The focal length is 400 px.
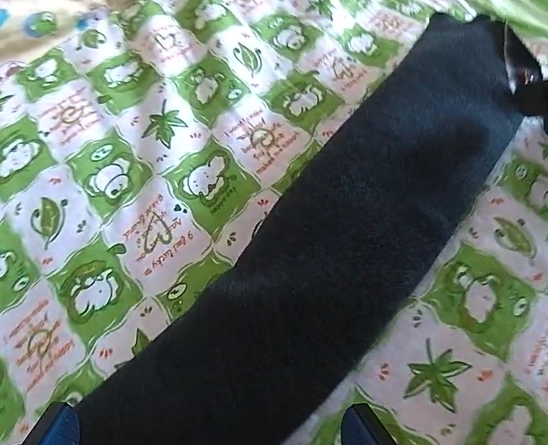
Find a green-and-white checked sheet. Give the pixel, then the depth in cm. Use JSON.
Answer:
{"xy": [89, 228], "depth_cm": 19.2}

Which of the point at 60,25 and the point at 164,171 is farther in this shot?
the point at 60,25

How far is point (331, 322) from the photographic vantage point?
141 mm

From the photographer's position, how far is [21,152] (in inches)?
7.67

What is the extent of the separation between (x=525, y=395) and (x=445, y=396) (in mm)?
37

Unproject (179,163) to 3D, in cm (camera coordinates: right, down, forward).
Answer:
(-5.1, -3.3, 21.2)

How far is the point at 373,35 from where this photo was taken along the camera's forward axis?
10.77 inches

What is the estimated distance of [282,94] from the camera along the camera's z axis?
24.2 cm

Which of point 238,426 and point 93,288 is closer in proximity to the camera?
point 238,426

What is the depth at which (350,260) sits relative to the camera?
15.0cm

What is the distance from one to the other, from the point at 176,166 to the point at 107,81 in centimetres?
8.1

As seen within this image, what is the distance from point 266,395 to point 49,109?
0.21 meters

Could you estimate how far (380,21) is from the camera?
28.4 cm

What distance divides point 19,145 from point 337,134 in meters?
0.18

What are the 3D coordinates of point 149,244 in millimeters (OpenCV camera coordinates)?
(-62, 10, 191)

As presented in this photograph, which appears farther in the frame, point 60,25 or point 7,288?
point 60,25

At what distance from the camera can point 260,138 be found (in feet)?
0.74

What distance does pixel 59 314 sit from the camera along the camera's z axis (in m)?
0.17
